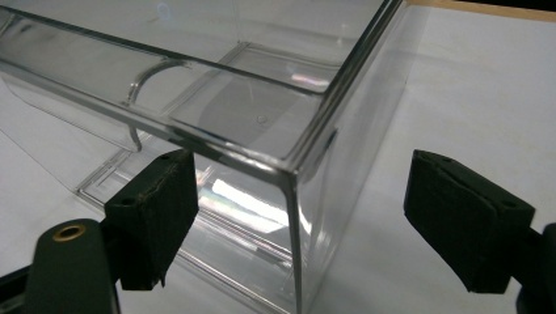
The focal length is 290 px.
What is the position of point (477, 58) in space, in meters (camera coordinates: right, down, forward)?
(0.169, -0.083, 0.238)

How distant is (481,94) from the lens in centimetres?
20.9

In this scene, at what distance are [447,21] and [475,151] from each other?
17.1cm

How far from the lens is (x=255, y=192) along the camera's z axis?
0.548 ft

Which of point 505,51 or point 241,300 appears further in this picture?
point 505,51

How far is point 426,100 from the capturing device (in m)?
0.21

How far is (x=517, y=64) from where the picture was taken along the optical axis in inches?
9.05

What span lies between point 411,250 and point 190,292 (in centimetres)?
10.9

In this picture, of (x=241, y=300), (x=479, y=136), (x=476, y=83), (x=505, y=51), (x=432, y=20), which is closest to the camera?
(x=241, y=300)

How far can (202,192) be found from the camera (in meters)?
0.17

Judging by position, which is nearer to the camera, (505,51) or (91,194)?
(91,194)

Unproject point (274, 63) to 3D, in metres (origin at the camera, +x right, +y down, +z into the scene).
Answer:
(-0.002, -0.082, 0.249)

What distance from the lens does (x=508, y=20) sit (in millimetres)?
275

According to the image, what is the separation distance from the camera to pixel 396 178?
0.548ft

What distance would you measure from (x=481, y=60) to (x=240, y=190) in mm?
227

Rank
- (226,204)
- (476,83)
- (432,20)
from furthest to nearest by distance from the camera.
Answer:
(432,20), (476,83), (226,204)

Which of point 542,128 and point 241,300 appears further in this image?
point 542,128

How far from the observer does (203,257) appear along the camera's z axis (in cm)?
14.4

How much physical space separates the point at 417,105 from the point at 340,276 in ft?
0.45

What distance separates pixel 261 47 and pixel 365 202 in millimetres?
179

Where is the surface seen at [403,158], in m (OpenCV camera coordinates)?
(0.078, 0.001, 0.176)

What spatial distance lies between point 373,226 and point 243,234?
6.8cm

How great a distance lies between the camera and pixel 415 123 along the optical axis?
194mm
